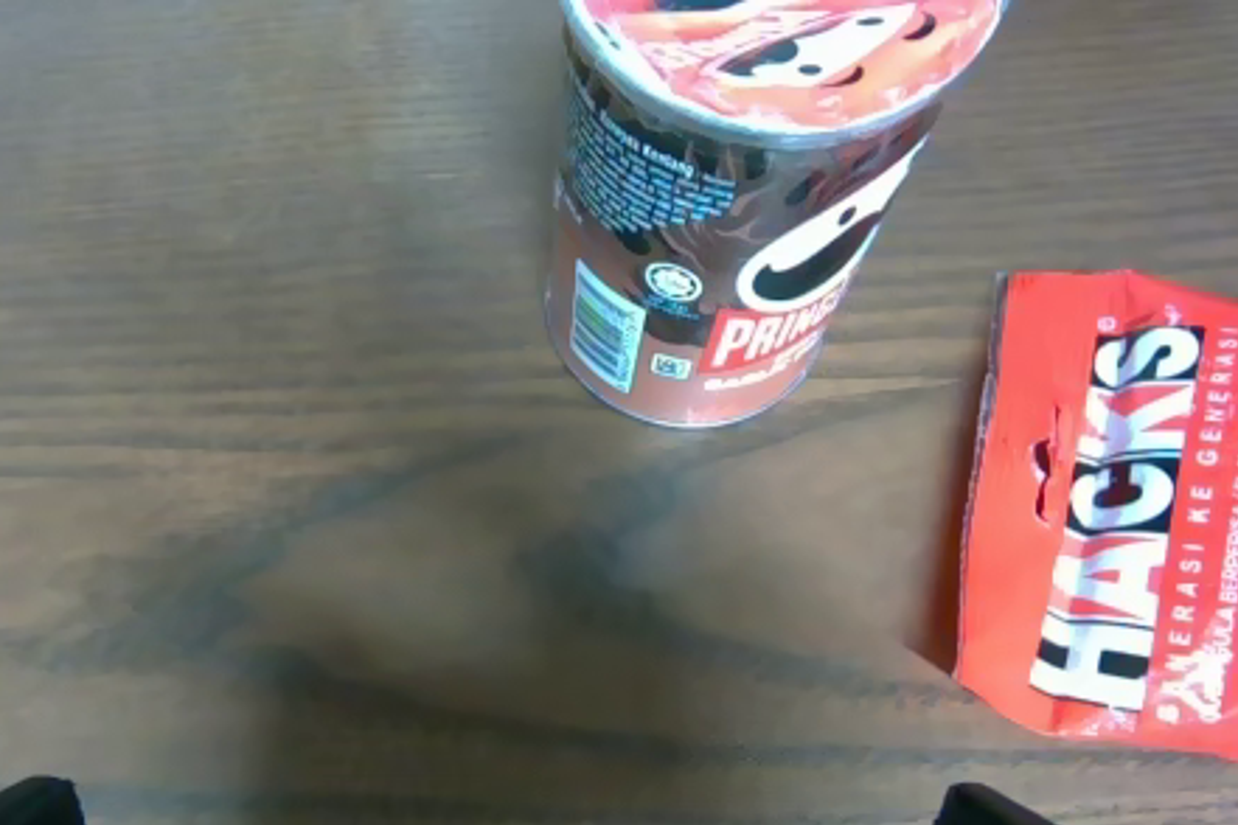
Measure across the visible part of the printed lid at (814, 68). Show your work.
True size ≈ 5.0 cm
Endpoints: (604, 68), (964, 68)
Size in pixels = 964 − 604 = 360 px
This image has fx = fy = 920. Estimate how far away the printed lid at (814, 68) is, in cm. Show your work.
Depth = focal length × true size / size in pixels = 920 × 5.0 / 360 = 12.8 cm
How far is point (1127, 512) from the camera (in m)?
0.189
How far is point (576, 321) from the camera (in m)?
0.200
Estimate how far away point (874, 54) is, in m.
0.128
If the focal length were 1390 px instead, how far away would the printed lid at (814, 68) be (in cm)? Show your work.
Depth = focal length × true size / size in pixels = 1390 × 5.0 / 360 = 19.3 cm
